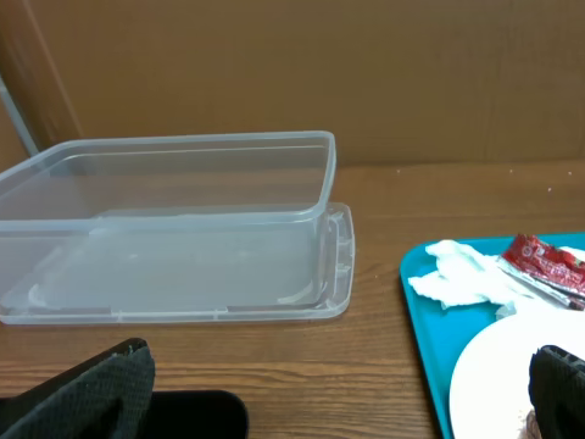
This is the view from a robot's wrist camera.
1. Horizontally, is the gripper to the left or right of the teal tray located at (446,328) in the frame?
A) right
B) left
B
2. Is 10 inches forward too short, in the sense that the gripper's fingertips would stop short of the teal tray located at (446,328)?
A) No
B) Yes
A
